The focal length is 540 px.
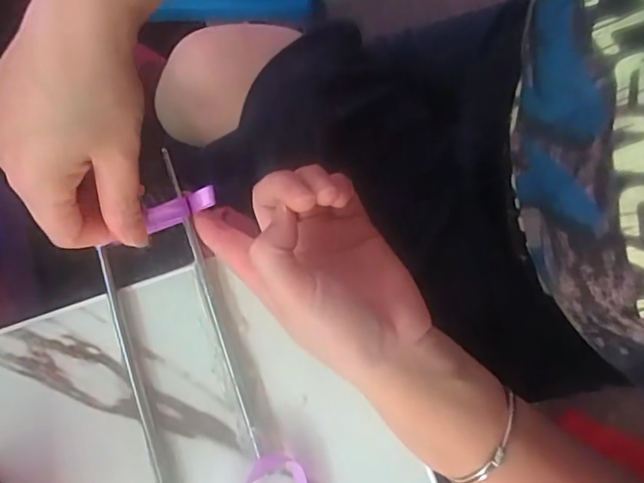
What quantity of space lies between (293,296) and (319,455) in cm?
9.5

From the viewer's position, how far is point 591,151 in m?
0.239

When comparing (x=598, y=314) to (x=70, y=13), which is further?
(x=598, y=314)

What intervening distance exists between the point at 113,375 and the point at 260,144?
194 mm

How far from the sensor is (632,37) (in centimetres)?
22.1

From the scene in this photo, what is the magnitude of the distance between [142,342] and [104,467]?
6.5 centimetres

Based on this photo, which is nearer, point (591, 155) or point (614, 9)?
point (614, 9)

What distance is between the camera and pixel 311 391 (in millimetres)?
288

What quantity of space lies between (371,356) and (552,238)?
0.101 m

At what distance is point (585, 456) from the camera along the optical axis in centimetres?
27.2

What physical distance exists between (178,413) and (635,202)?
0.237 metres

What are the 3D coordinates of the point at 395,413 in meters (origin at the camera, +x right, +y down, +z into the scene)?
(0.035, 0.083, 0.263)

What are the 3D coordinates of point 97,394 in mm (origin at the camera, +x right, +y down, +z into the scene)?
(-118, 81, 286)

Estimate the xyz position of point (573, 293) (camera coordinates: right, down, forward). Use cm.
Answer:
(11.5, 2.4, 24.8)

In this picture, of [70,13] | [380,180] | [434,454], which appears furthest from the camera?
[380,180]

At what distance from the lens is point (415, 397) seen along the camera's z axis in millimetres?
259

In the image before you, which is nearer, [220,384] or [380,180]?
[220,384]

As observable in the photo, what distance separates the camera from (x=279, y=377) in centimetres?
28.9

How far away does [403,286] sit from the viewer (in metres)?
0.277

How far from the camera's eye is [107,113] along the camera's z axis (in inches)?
9.36

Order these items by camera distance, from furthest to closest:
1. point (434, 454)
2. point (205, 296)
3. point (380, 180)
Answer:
1. point (380, 180)
2. point (205, 296)
3. point (434, 454)

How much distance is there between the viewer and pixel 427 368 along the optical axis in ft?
0.851

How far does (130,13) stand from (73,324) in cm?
16.5
